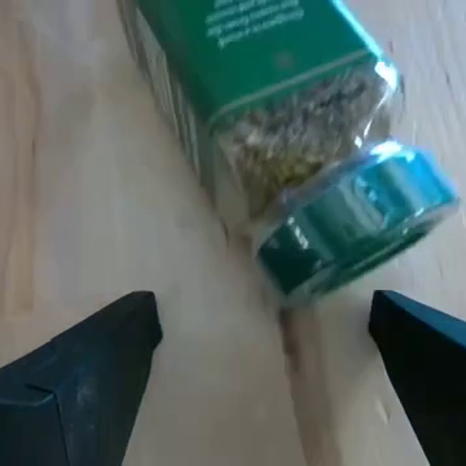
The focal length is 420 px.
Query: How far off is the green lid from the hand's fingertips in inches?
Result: 2 in
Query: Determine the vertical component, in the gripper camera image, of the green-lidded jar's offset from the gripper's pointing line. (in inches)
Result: up by 2 in
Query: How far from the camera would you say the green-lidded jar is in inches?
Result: 3 in
